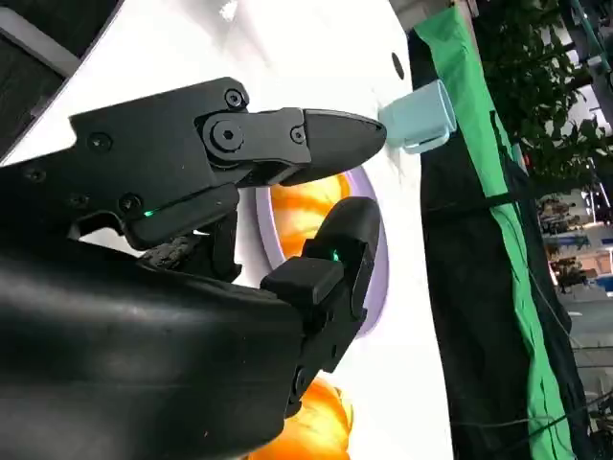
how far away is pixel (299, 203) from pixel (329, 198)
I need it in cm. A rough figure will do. ~4 centimeters
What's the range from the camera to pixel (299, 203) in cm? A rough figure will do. ~29 centimeters
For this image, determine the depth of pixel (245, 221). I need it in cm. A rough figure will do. ~27 centimeters
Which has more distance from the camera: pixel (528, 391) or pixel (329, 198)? pixel (528, 391)
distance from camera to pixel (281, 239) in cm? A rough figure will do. ~27 centimeters
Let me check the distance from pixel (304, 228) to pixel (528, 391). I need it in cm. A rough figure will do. ~69 centimeters
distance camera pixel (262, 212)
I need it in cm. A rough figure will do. ~26 centimeters
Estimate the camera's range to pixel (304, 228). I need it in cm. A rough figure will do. ~28 centimeters
